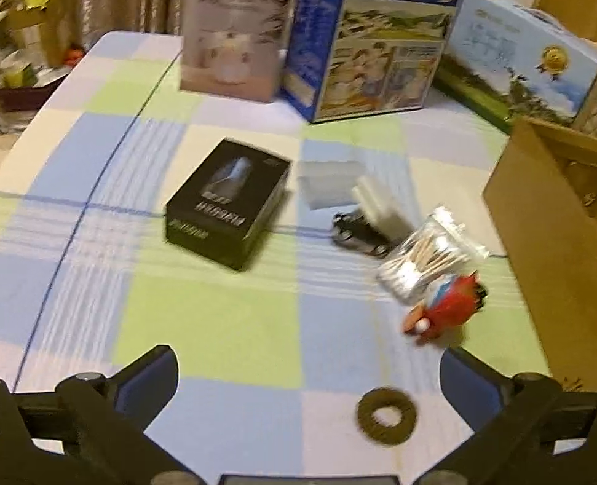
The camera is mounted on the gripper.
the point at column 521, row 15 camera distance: 24 inches
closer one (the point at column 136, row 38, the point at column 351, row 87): the point at column 351, row 87
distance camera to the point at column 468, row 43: 27 inches
